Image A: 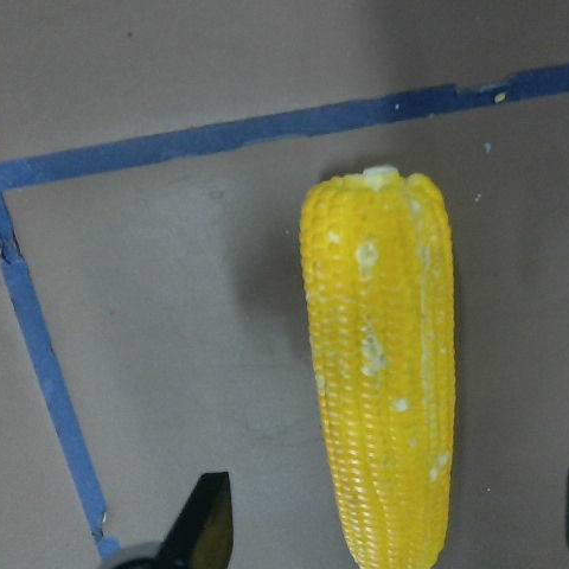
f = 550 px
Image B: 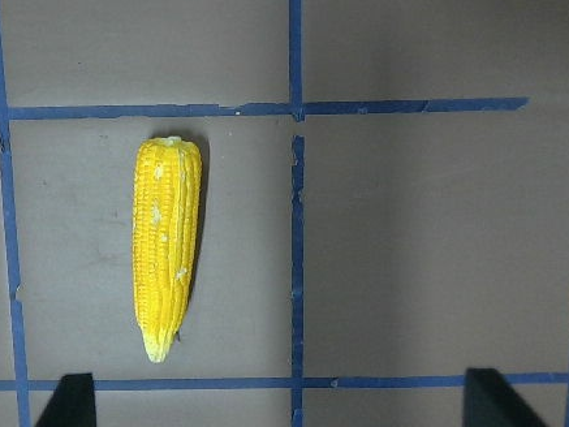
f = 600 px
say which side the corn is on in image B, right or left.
Left
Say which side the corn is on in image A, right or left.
Right
